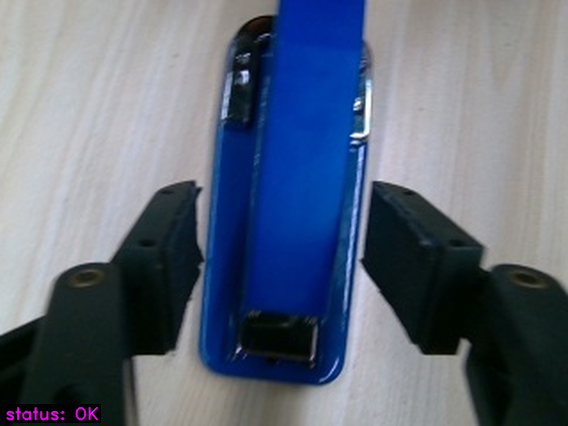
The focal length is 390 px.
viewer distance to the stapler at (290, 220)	4.1 inches
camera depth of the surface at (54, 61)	5.9 inches
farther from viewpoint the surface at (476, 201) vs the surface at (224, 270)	The surface at (476, 201)
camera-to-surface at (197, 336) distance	5.2 inches
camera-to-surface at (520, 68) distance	6.8 inches
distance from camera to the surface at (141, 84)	6.0 inches
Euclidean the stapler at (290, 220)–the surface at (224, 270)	1.5 inches
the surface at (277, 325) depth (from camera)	4.6 inches
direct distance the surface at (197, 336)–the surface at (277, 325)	1.3 inches
